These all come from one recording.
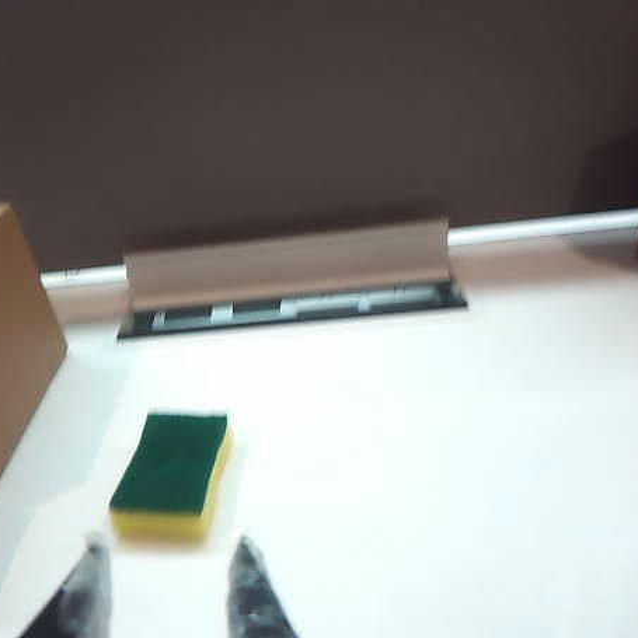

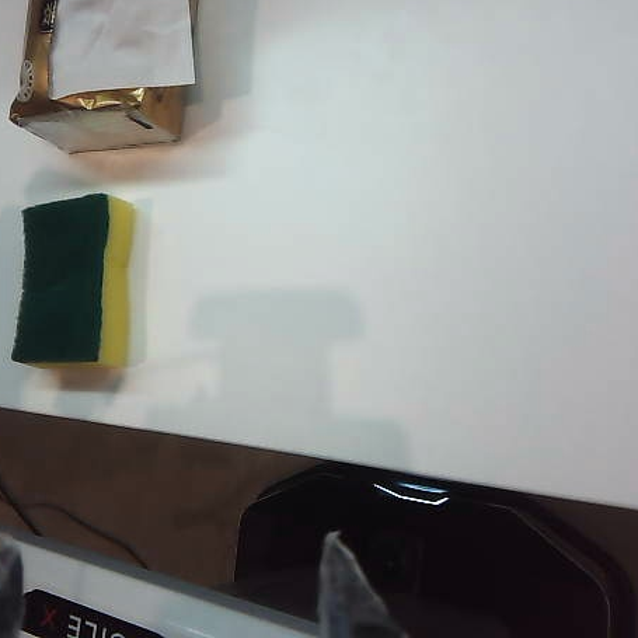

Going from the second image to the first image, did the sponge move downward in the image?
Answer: yes
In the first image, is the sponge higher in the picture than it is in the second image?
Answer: no
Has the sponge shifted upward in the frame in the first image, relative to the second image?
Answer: no
